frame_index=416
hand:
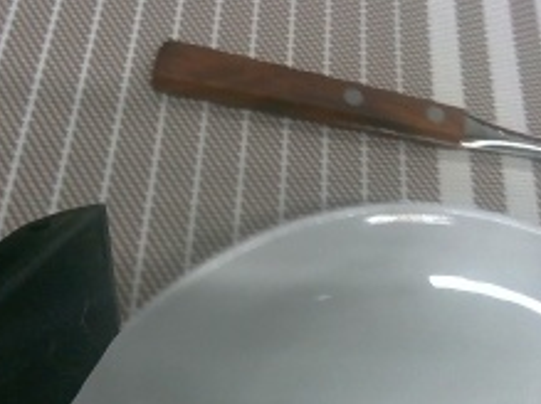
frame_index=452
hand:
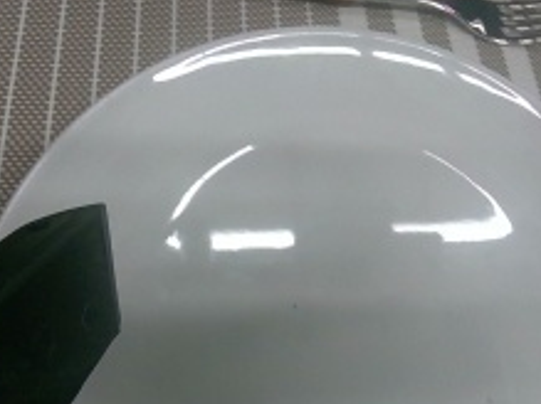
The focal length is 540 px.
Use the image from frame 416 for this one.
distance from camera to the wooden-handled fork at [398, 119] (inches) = 6.6
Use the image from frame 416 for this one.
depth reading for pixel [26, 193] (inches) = 6.2
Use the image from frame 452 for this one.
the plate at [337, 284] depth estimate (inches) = 6.3
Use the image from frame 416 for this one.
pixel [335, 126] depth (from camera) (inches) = 6.7
